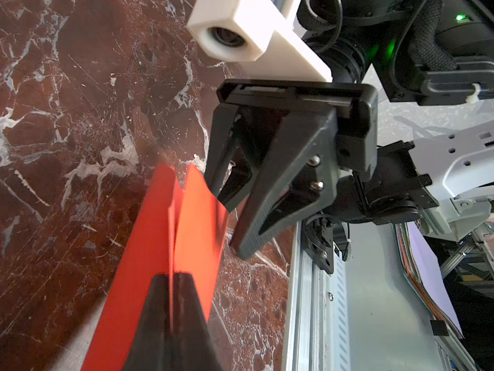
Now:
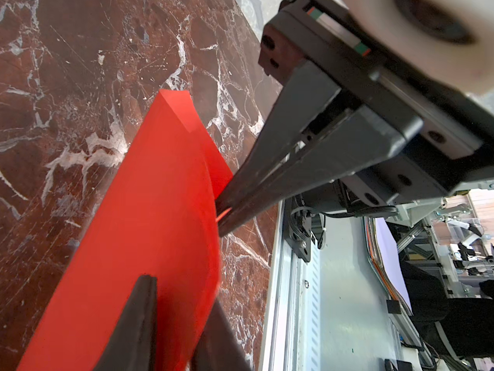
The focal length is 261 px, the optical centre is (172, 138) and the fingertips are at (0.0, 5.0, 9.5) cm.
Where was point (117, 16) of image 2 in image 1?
[127, 42]
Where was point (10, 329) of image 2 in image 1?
[34, 321]
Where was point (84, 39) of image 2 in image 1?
[98, 64]
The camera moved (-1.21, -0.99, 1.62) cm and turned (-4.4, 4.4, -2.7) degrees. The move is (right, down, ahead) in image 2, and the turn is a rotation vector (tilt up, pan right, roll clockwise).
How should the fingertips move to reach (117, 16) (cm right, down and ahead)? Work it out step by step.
In image 1: (127, 42)
Lens distortion: small
Corrected for the turn = (127, 42) rotated by (4.4, -4.4, 2.7) degrees = (110, 14)
Parallax in x = 110 − 117 = -7 px, too small to triangulate
Estimated depth ≈ 27.2 cm
Right of the camera ≈ -5.7 cm
Down from the camera ≈ -12.0 cm
Offset = (right, down, depth) − fingertips = (-5.7, -12.0, 27.2) − (0.0, 5.0, 9.5) = (-5.7, -17.0, 17.7) cm
Is that point where the fingertips would close? no
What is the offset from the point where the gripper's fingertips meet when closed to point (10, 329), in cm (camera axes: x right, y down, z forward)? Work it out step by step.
In image 1: (34, 321)
Lens distortion: small
Corrected for the turn = (34, 321) rotated by (4.4, -4.4, 2.7) degrees = (7, 293)
Parallax in y = 293 − 329 = -36 px
Pixels from centre = 293 − 138 = 155 px
Depth = (focal length × move down − pixels from centre × move ahead) / parallax = (261 × (-0.99) − 155 × 1.62) / (-36) = (-258.39 − 251.1) / (-36) = -509.49 / (-36) = 14.2 cm
Right of the camera ≈ -8.9 cm
Down from the camera ≈ 9.8 cm
Offset = (right, down, depth) − fingertips = (-8.9, 9.8, 14.2) − (0.0, 5.0, 9.5) = (-8.9, 4.8, 4.7) cm
Is that point where the fingertips would close? no
